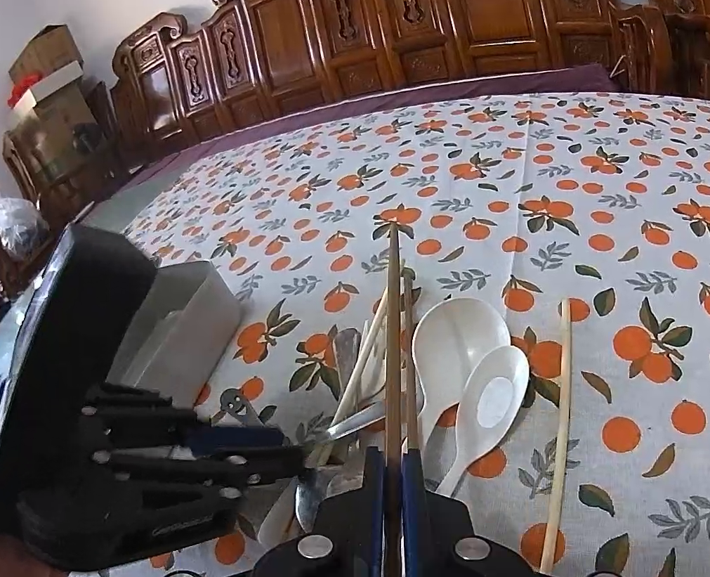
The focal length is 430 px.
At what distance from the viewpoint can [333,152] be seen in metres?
0.61

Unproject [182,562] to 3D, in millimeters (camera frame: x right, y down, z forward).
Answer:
(-108, 157, 205)

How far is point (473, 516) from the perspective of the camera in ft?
0.58

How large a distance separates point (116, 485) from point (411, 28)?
4.543 ft

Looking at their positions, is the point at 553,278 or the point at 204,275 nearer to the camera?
the point at 553,278

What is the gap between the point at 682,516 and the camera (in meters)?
0.14

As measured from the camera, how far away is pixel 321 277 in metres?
0.37

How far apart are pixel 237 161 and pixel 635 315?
0.72 metres

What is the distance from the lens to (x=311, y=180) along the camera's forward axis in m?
0.56

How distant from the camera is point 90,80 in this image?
71.56 inches

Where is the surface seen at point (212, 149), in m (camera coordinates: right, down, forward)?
(-0.526, -0.524, 1.485)

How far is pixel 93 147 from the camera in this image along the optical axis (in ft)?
5.62

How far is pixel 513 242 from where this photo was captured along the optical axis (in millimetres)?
325

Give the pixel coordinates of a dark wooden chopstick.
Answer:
(393,332)

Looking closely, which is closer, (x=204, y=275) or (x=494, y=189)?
(x=204, y=275)

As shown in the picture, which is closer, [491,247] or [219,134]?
[491,247]

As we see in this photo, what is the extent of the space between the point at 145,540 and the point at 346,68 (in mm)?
1453

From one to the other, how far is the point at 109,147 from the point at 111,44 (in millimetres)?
547
